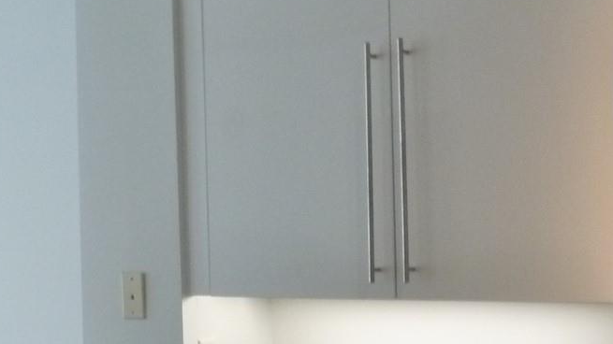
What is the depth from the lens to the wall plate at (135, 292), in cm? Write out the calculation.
Edges: (134, 270), (134, 320)
Physical size parallel to the image plane ≈ 12.3 cm
Apparent size = 320 - 270 = 50 px
Focal length ≈ 1210 px
Distance = focal length · physical size / apparent size = 1210 · 12.3 / 50 = 297.7 cm
